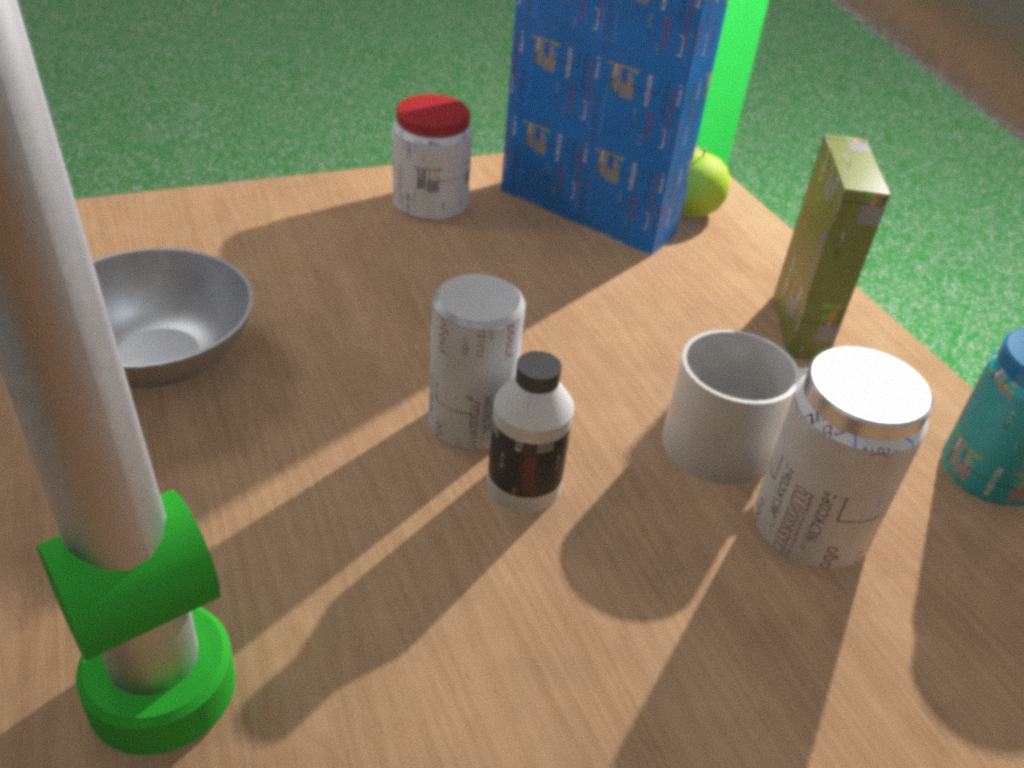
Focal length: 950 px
Of the two, the can at x=471, y=355 and the bowl at x=172, y=311, which one is farther back? -> The bowl
Which one's nearer, the jar at x=841, y=456 or the mug at x=724, y=423? -> The jar
Estimate how far the can at x=471, y=355 lies from the jar at x=841, y=456 in the physical scene. I need it in meters. -> Approximately 0.253 m
What distance separates the surface at x=242, y=634 from the camera (meters)? -> Approximately 0.582 m
distance camera the surface at x=528, y=559
I need it in meters. -> Approximately 0.646 m
In three-dimensional space, how far apart are the mug at x=724, y=423 and the bowl at x=172, y=311 (meters)? -> Approximately 0.470 m
Need depth of the surface at x=959, y=206 from the camera. I need it in meters. -> Approximately 2.917 m
Which one is more in the foreground, the surface at x=349, y=203 or the surface at x=510, y=492? -> The surface at x=510, y=492
